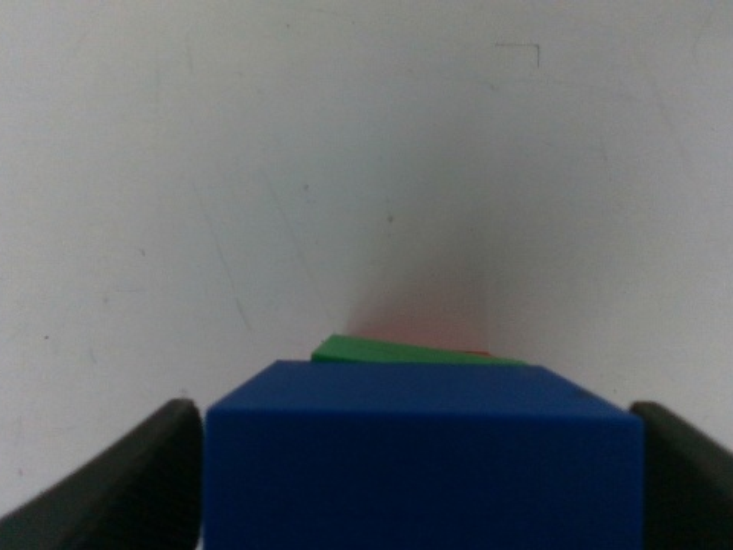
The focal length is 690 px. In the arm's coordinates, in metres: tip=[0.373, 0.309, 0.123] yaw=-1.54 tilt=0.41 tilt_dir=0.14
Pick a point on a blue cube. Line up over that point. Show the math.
Blue cube: at (422, 459)
Going straight down, the gripper lands at: (406, 457)
Gap right in the picture ≈ 0.002 m
Gap up in the picture ≈ 0.003 m
Picture right, in the arm's axes = (cos(yaw), sin(yaw)) = (cos(-1.54), sin(-1.54)) = (0.031, -1.000)
Picture up, in the arm's axes = (-sin(yaw), cos(yaw)) = (1.000, 0.031)
Move = gap right · picture right + gap up · picture up = 0.002 · (0.031, -1.000) + 0.003 · (1.000, 0.031) = (0.003, -0.002) m
Target = tip + move = (0.373, 0.309) + (0.003, -0.002) = (0.376, 0.307) m
Distance to move = √(0.003² + (-0.002)²) = 0.004 m
Lined up to begin with (within 0.02 m)? 0.004 < 0.02, so yes
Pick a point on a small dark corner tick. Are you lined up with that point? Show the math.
Small dark corner tick: at (538, 46)
Going straight down, the gripper lands at: (406, 457)
Gap right in the picture ≈ 0.046 m
Gap up in the picture ≈ 0.117 m
Picture right, in the arm's axes = (cos(yaw), sin(yaw)) = (cos(-1.54), sin(-1.54)) = (0.031, -1.000)
Picture up, in the arm's axes = (-sin(yaw), cos(yaw)) = (1.000, 0.031)
Move = gap right · picture right + gap up · picture up = 0.046 · (0.031, -1.000) + 0.117 · (1.000, 0.031) = (0.118, -0.042) m
Target = tip + move = (0.373, 0.309) + (0.118, -0.042) = (0.491, 0.267) m
Distance to move = √(0.118² + (-0.042)²) = 0.125 m
Lined up (within 0.02 m)? 0.125 ≥ 0.02, so no
